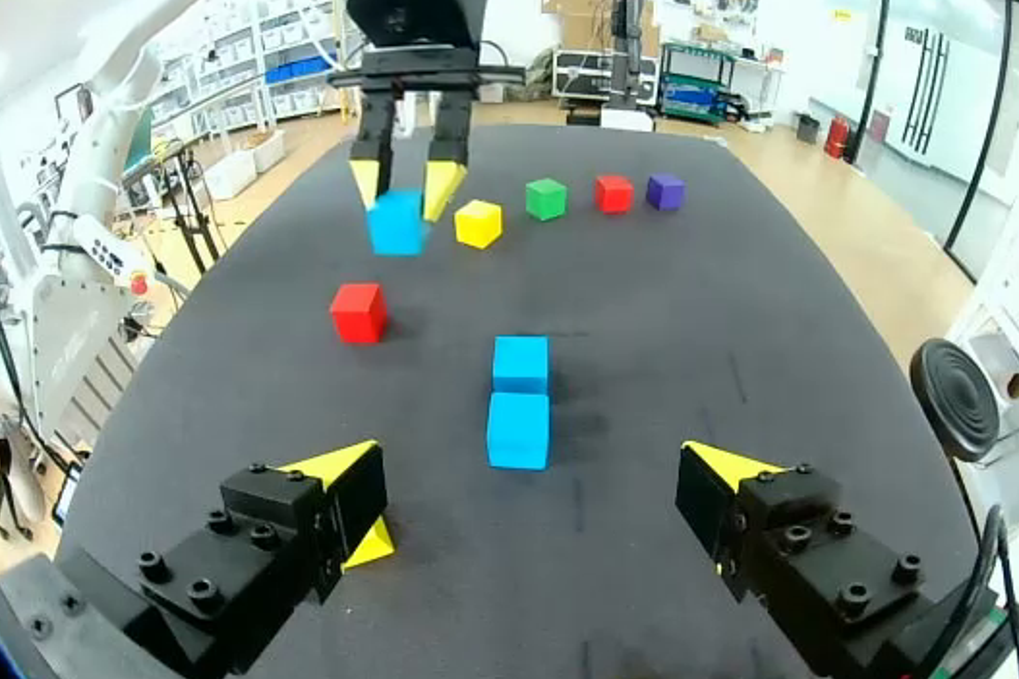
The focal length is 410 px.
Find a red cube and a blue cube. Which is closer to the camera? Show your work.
Red cube: at (360, 308), depth: about 25.4 cm
Blue cube: at (519, 420), depth: about 19.7 cm
Comparison: 19.7 < 25.4
Closer to the camera: blue cube
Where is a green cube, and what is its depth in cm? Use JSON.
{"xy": [544, 194], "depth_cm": 38.9}
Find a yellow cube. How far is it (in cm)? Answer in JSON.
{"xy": [480, 221], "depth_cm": 34.8}
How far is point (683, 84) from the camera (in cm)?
347.7
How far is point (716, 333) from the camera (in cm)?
28.9
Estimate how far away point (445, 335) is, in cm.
28.1
